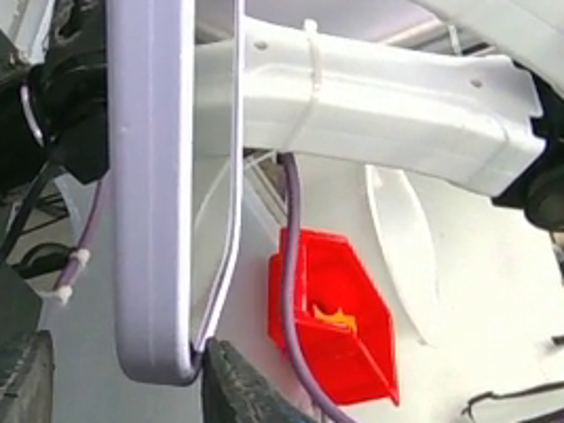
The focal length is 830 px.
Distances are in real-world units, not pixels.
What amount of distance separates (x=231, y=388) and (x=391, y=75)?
34.6cm

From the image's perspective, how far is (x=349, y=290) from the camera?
0.89m

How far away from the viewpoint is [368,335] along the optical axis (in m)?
0.92

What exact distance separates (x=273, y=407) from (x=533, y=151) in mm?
375

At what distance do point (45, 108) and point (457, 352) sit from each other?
7.201 feet

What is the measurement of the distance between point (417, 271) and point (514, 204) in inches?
31.79

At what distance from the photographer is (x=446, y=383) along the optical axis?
2.42m

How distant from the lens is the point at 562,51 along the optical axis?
407mm

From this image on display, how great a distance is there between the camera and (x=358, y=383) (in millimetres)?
843

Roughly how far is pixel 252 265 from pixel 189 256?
704 mm

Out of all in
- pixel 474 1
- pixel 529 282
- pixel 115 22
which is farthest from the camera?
pixel 529 282

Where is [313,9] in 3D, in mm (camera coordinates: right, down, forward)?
(25, -175, 746)

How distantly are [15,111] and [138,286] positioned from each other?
333 mm

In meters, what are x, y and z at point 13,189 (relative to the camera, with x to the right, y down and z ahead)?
(-0.151, -0.013, 0.453)

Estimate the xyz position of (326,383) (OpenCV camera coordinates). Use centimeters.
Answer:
(4.3, 17.5, 85.3)

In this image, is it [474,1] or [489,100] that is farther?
[489,100]

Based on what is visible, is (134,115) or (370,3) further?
(370,3)

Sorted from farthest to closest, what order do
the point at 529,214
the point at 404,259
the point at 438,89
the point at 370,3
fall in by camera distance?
the point at 404,259 > the point at 370,3 > the point at 529,214 > the point at 438,89

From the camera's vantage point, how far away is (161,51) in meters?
0.11

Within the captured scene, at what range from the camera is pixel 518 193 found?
0.48 metres

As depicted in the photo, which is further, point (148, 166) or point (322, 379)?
point (322, 379)

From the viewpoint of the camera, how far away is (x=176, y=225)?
0.12m

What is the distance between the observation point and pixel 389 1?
74.2 centimetres
